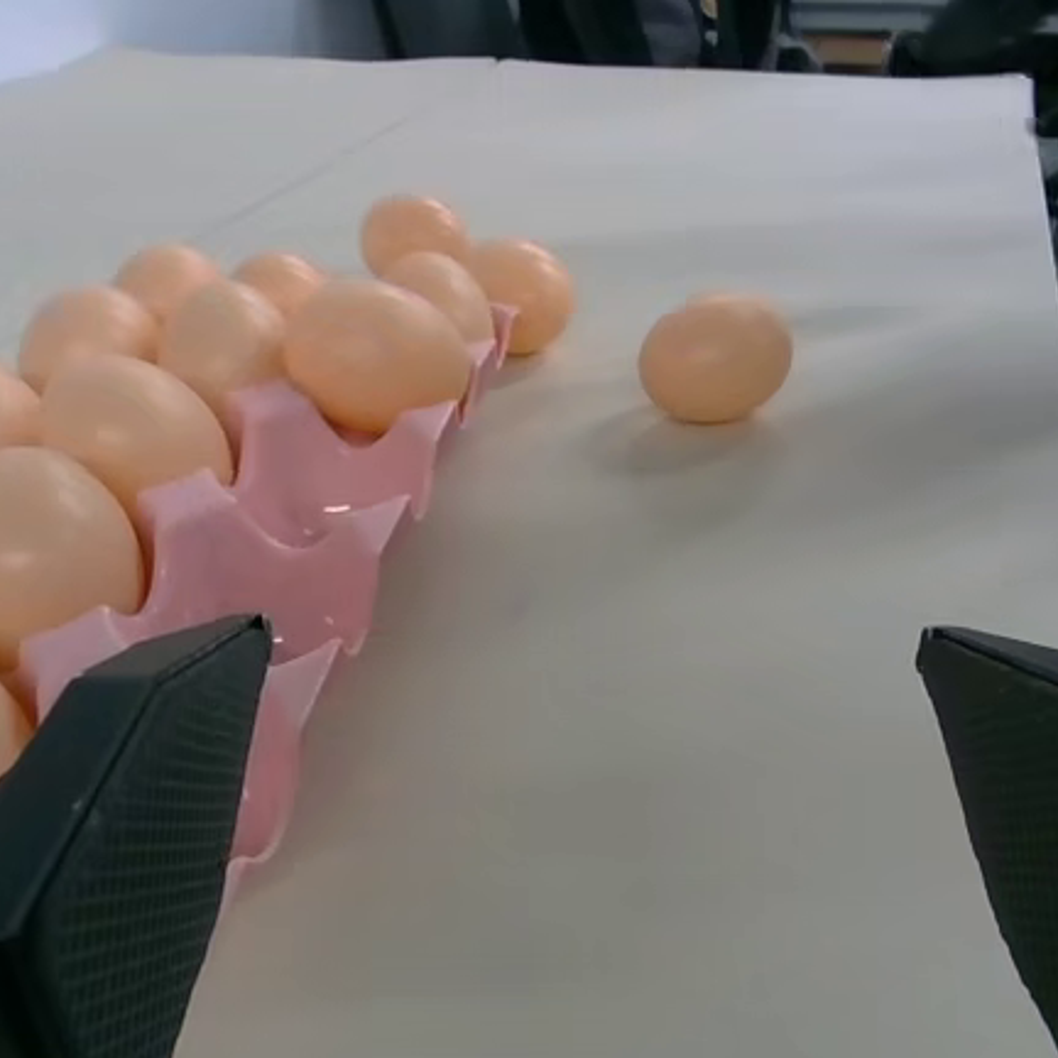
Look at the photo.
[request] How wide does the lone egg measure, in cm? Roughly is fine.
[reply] 4 cm
